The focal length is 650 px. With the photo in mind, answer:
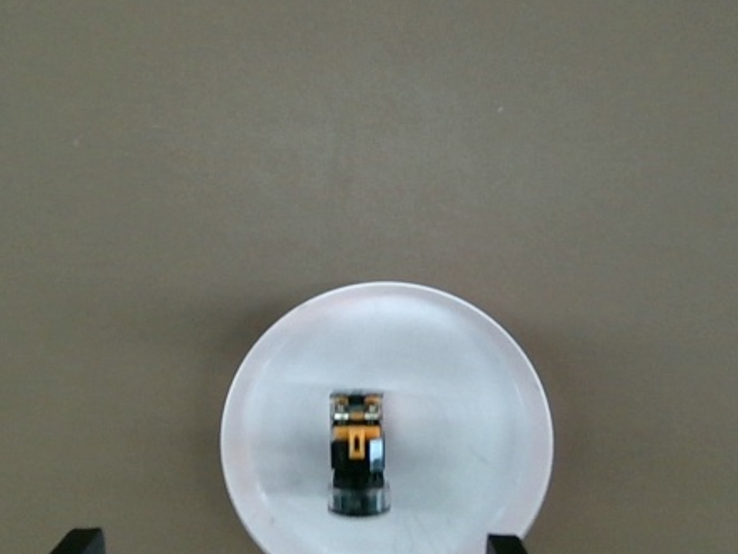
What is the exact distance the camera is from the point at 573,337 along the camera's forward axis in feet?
1.21

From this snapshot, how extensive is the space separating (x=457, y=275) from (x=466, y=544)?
0.15 meters

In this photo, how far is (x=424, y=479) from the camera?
36.9 cm

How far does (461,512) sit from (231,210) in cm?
21.9

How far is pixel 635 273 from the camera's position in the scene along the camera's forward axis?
36.7 cm

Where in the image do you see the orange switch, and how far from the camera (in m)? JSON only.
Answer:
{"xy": [358, 454], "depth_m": 0.338}

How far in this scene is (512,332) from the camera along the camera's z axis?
0.37 metres

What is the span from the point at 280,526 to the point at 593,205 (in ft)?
0.84

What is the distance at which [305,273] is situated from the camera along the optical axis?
371 millimetres

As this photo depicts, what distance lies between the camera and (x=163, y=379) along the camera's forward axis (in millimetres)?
376

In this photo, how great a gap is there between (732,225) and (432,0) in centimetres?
20.5

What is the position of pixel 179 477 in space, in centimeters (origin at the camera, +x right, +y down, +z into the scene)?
(-11.4, 12.1, 37.9)

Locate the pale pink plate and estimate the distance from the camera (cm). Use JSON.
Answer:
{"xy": [476, 394], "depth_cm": 36.2}

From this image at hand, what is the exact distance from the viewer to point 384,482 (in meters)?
0.35

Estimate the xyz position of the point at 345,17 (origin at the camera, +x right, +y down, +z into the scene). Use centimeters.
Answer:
(-1.3, -14.2, 36.4)

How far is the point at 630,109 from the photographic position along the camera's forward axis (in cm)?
36.3
